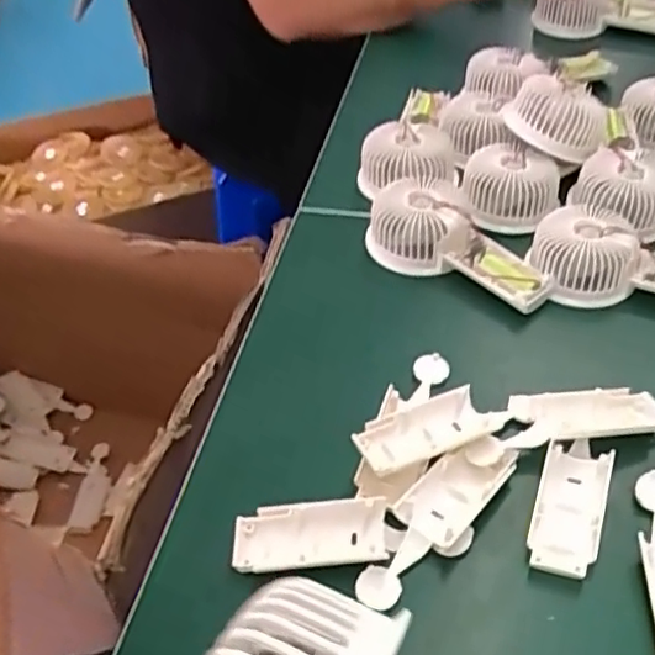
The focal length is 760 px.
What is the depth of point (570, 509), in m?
0.438
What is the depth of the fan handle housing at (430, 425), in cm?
46.3
